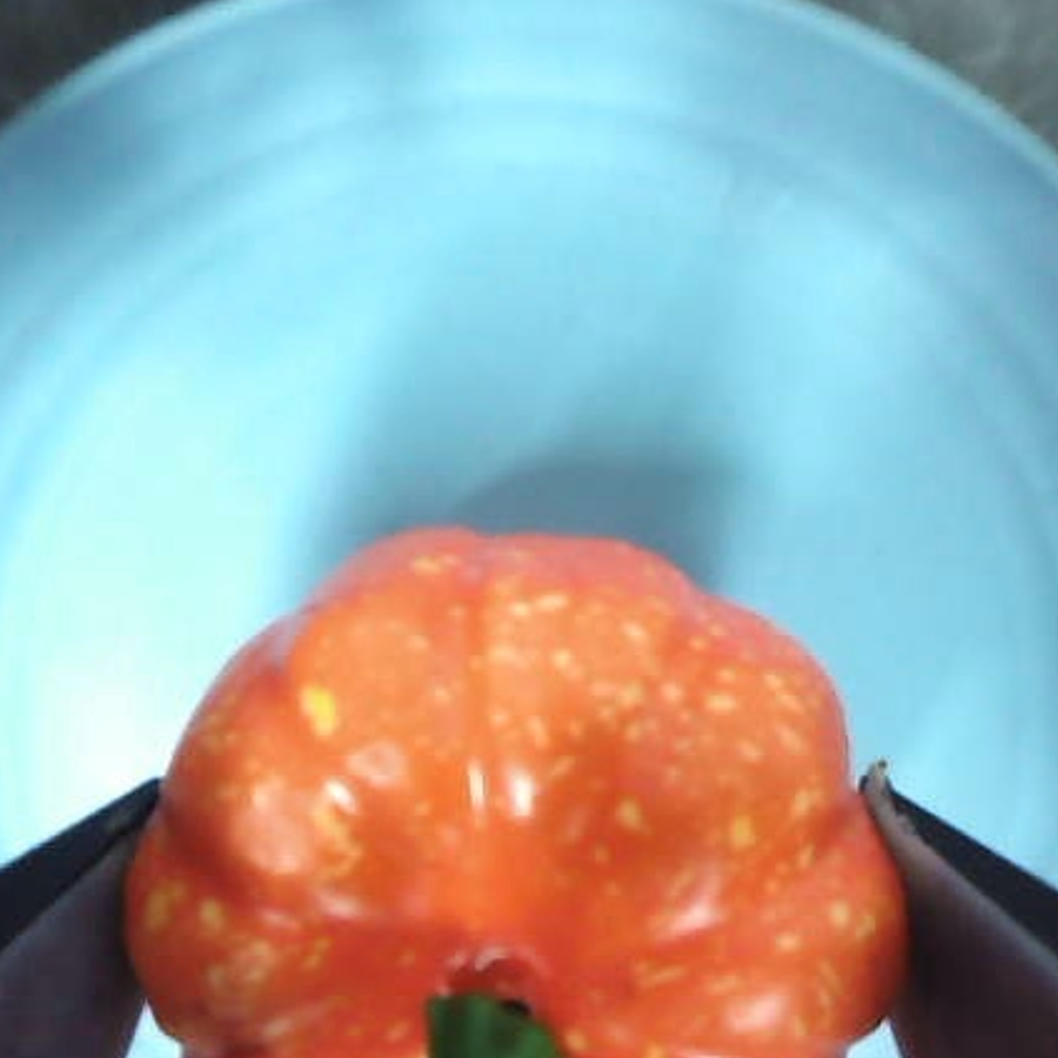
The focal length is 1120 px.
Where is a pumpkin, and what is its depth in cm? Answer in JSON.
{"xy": [508, 849], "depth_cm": 9.3}
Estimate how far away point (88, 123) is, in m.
0.141
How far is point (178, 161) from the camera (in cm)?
14.9
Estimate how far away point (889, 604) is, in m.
0.165
